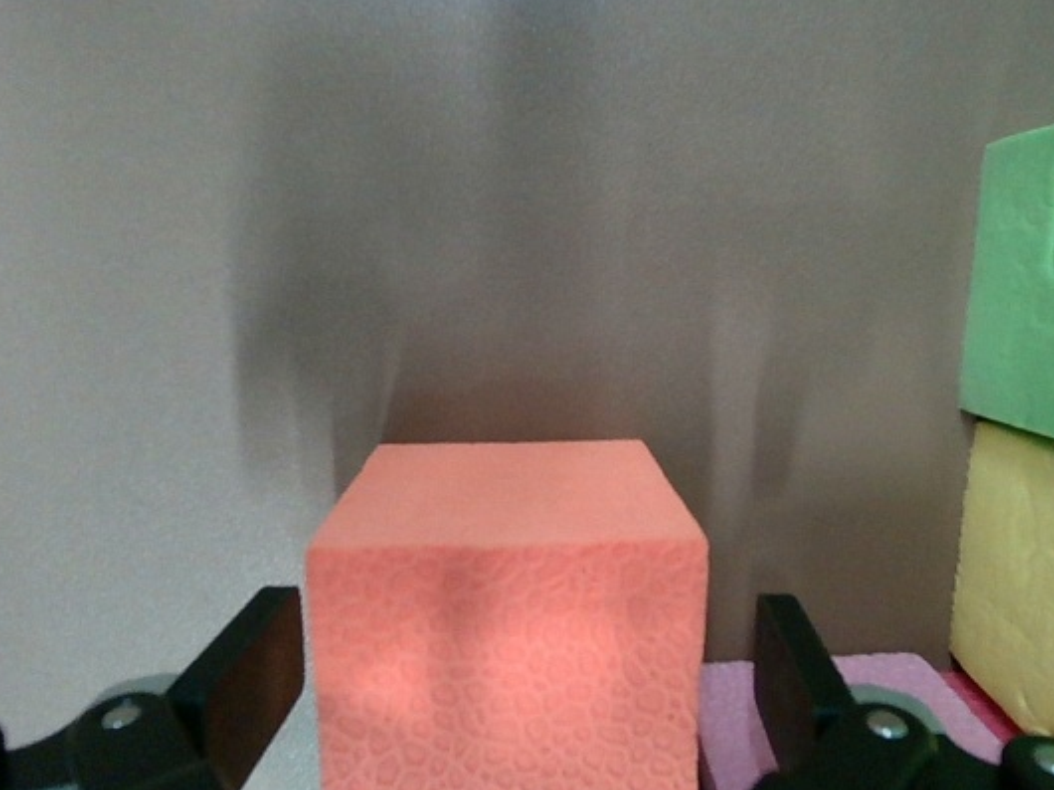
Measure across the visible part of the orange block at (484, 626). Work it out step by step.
Physical size ≈ 5.8 cm
Edges: (311, 626), (702, 626)
Apparent size = 702 − 311 = 391 px
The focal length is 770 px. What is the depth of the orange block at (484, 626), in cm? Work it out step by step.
Depth = focal length × physical size ÷ apparent size = 770 × 5.8 ÷ 391 = 11.4 cm
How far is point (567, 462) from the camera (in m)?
0.15
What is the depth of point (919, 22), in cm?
16.5
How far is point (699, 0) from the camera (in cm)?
16.2
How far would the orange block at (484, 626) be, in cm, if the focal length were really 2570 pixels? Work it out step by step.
Depth = focal length × physical size ÷ apparent size = 2570 × 5.8 ÷ 391 = 38.1 cm
